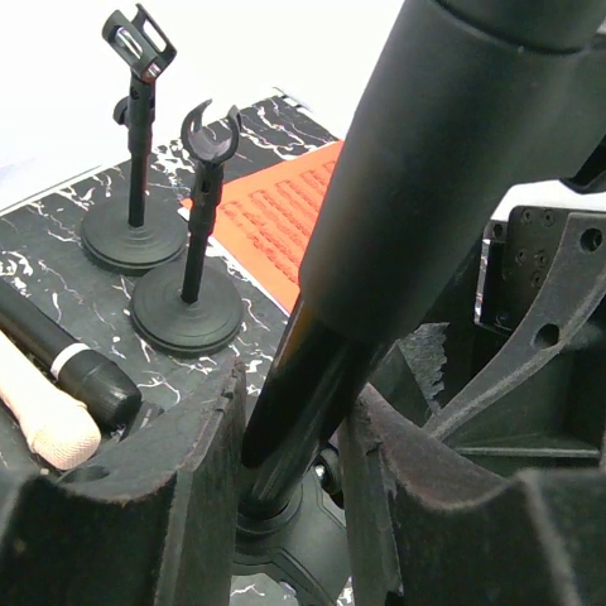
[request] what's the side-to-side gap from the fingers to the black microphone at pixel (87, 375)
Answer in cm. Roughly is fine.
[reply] Left by 17 centimeters.
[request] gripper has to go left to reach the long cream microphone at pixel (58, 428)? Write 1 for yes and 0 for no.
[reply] 1
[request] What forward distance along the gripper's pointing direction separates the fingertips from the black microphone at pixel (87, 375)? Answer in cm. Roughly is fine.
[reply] 16 centimeters.
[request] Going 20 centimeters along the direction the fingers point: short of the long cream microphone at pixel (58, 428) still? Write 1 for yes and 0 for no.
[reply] 0
